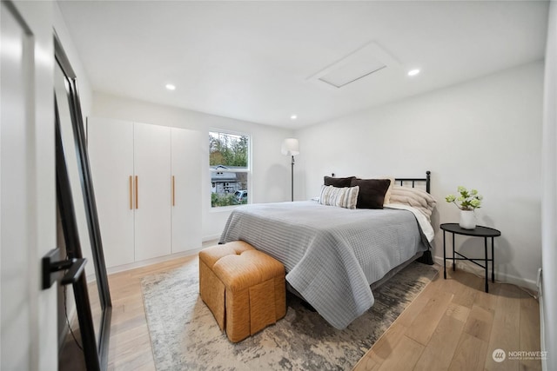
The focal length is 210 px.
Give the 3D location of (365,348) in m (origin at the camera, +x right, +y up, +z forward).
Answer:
(0.59, -1.11, 1.40)

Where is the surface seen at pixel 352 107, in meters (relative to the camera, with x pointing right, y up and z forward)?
(1.23, 1.31, 3.44)

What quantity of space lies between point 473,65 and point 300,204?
8.08ft

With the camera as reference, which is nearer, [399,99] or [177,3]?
[177,3]

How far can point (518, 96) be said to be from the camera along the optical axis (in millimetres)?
2193

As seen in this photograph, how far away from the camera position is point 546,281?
145 centimetres

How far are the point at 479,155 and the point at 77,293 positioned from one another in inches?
148

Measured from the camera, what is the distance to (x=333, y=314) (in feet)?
4.74

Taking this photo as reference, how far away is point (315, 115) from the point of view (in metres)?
3.88

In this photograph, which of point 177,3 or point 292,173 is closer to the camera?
point 177,3

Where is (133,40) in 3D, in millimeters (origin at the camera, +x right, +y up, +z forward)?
(-1247, 1251, 1775)

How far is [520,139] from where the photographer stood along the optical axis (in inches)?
85.7

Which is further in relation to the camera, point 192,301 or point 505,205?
point 505,205

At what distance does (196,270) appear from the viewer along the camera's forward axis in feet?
8.41

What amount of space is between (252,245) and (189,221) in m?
1.41

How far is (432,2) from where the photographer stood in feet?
4.63

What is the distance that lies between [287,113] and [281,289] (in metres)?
2.97

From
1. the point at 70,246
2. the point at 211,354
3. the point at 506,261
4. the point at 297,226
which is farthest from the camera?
the point at 506,261

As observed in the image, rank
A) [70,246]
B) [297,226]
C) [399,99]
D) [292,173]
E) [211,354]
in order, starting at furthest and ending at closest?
[292,173]
[399,99]
[297,226]
[211,354]
[70,246]

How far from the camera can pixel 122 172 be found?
8.35 ft

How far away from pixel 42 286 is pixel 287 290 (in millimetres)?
1745

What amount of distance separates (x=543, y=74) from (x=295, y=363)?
11.4ft

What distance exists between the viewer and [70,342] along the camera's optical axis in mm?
1112
